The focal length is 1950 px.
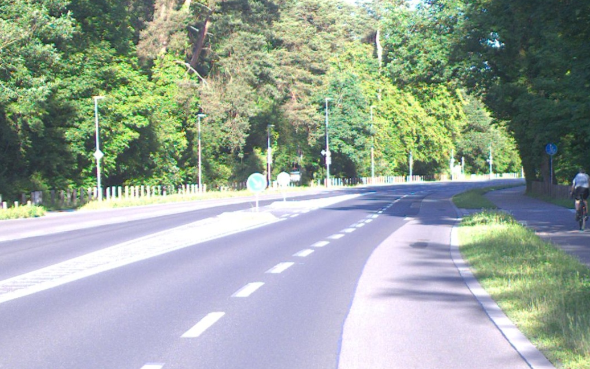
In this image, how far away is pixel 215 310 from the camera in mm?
20615

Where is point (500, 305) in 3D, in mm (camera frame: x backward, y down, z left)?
(-22333, 1380, -2353)

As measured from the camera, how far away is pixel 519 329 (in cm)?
1895

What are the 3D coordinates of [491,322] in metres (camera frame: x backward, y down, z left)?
(-19.55, 1.37, -1.97)

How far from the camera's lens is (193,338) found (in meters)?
17.4

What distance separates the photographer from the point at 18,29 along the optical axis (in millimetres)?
69534

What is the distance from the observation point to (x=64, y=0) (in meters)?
72.4

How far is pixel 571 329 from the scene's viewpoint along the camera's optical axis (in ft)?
60.6

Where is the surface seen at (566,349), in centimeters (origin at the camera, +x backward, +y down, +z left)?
(-1663, 140, -232)

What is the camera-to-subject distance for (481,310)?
21599mm

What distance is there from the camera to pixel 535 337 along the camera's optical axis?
1804cm

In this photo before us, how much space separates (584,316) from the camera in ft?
63.8
